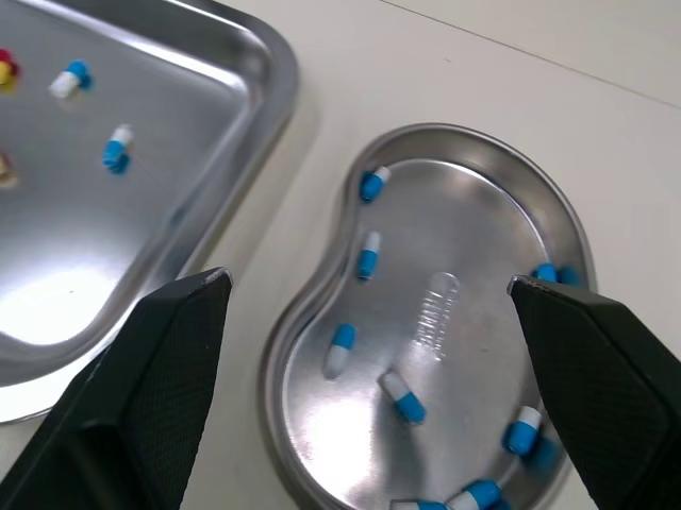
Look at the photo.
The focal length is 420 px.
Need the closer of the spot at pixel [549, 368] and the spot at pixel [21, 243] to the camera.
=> The spot at pixel [549, 368]
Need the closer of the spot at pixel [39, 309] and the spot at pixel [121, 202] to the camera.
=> The spot at pixel [39, 309]
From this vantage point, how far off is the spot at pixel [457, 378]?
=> Approx. 7.0 inches
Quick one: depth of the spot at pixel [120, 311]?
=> Approx. 6.1 inches
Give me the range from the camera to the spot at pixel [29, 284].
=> Approx. 6.5 inches
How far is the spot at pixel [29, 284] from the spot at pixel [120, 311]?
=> Approx. 1.7 inches
